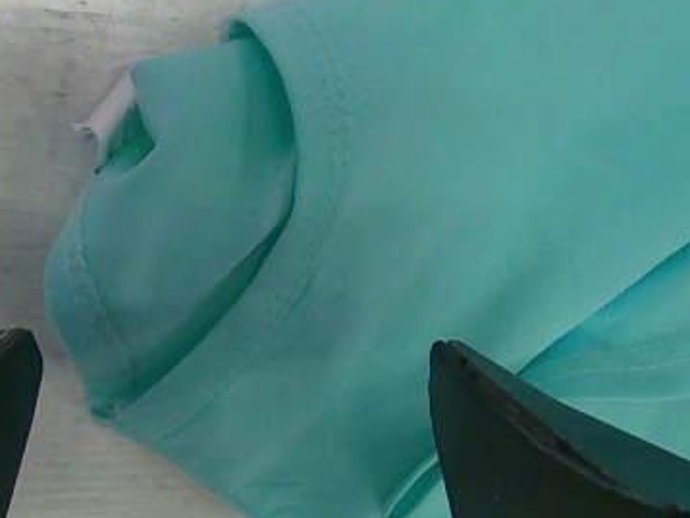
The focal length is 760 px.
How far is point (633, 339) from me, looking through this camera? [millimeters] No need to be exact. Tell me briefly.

Approximately 215 millimeters.

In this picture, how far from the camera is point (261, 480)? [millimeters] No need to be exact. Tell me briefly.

Maybe 199 millimeters.

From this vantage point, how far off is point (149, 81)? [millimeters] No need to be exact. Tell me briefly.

Roughly 155 millimeters from the viewpoint.

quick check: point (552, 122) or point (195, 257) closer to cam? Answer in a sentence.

It's point (195, 257).

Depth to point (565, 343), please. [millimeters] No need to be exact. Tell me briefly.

Maybe 211 millimeters.

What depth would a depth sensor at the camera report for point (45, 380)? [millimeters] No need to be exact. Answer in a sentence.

Its depth is about 185 millimeters.

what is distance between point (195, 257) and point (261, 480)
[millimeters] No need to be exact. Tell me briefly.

Just about 68 millimeters.

